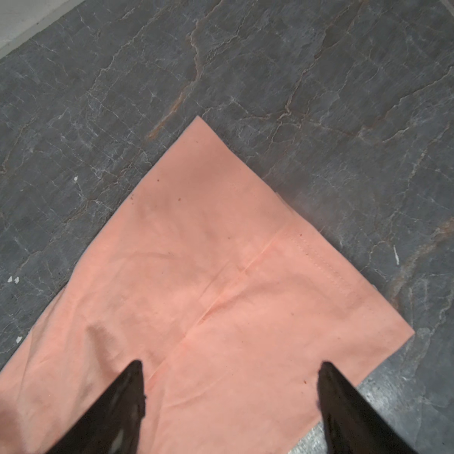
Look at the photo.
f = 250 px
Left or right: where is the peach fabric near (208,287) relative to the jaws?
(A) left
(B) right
A

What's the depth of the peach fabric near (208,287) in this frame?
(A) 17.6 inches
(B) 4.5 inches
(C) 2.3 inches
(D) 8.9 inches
D

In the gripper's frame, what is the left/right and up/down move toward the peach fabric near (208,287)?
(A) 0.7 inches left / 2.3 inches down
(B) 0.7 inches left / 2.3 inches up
A

